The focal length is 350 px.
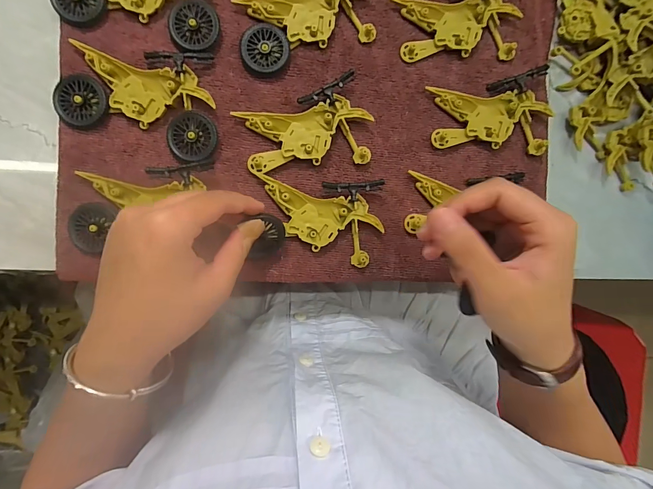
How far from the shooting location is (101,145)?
0.264 meters

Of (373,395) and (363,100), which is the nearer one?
(373,395)

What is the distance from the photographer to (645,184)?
0.320 meters

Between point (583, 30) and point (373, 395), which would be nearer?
point (373, 395)

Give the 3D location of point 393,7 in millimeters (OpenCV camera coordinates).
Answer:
(54, -192, 284)

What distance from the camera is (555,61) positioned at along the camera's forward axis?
1.018 ft

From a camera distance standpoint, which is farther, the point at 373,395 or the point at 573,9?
the point at 573,9

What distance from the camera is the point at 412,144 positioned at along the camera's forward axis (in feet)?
0.958

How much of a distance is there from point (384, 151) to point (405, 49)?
0.276 ft

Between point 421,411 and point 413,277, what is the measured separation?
0.114 metres

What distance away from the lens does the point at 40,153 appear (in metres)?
0.264

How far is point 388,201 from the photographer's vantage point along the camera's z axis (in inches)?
11.42

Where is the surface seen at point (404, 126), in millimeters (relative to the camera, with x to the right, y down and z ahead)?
(64, -98, 290)

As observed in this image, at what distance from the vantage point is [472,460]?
18.2 cm

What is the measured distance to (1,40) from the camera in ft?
0.859

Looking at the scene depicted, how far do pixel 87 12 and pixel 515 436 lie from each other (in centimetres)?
40.6

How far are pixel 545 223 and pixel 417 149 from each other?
0.133 metres

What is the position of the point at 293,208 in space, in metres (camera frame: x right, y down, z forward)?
(-0.025, -0.029, 0.274)

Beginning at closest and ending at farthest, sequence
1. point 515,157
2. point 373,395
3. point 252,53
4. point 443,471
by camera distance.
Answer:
point 443,471 < point 373,395 < point 252,53 < point 515,157

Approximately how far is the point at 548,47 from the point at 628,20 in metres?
0.055

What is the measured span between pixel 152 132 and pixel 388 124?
0.612ft

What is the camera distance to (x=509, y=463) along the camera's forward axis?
0.597ft

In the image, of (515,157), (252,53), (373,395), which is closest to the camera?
(373,395)
